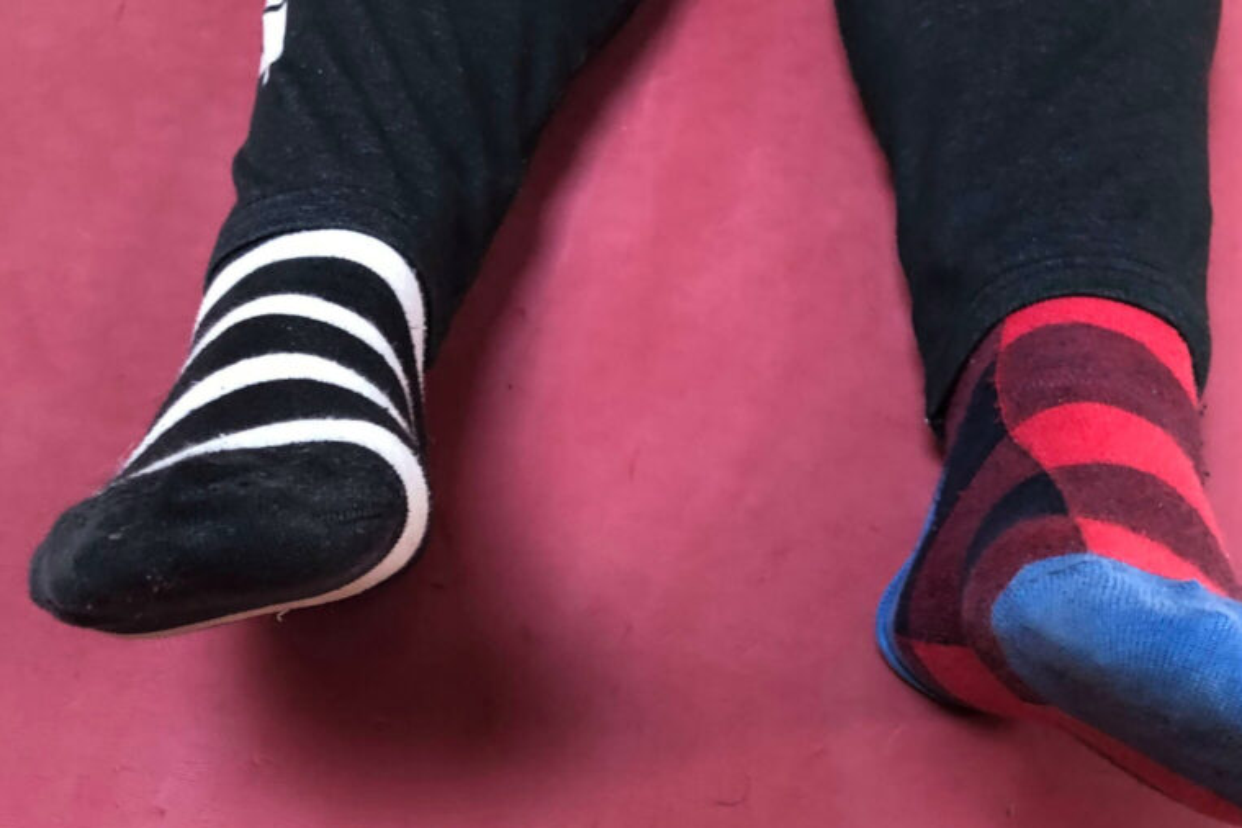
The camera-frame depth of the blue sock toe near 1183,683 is 331 millimeters.
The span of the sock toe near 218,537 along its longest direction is 85 millimeters.
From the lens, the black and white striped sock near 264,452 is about 366 millimeters away.
